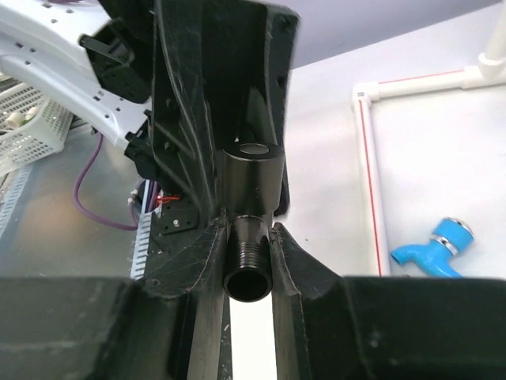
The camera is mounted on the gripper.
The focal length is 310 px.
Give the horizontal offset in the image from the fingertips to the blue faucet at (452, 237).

0.228 metres to the right

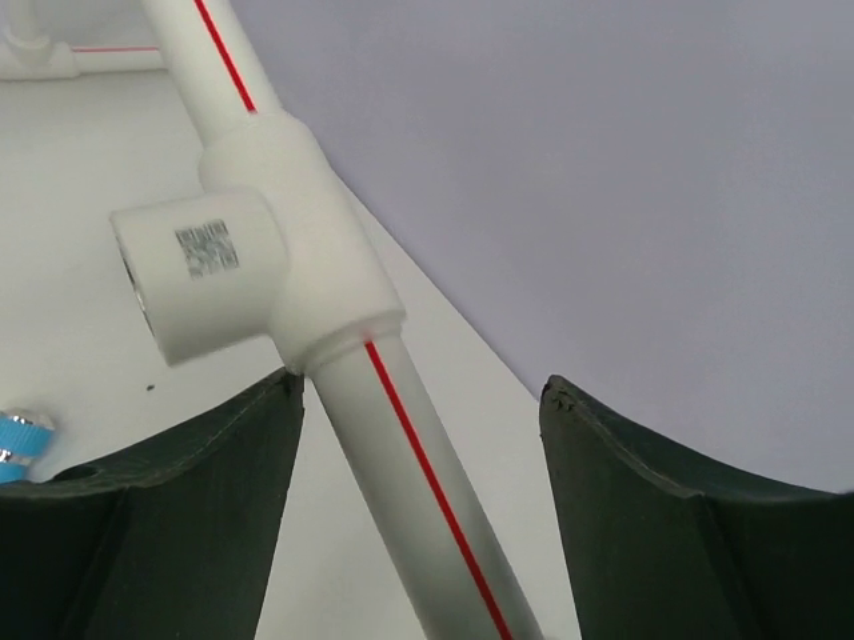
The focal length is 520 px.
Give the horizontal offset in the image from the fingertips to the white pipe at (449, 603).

0.008 metres to the right

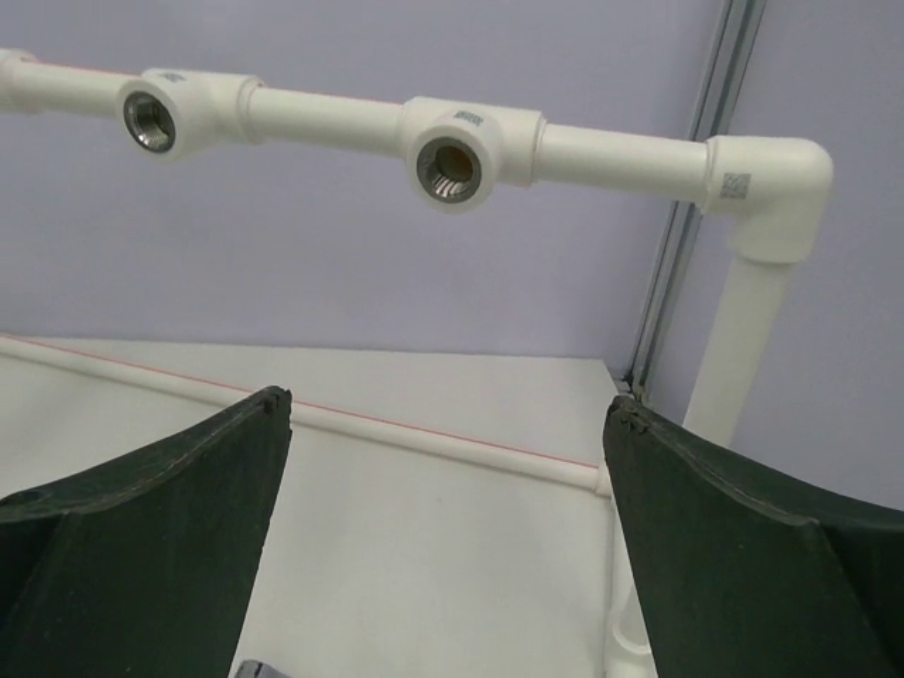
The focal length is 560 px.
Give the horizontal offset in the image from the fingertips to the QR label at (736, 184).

0.117 metres to the right

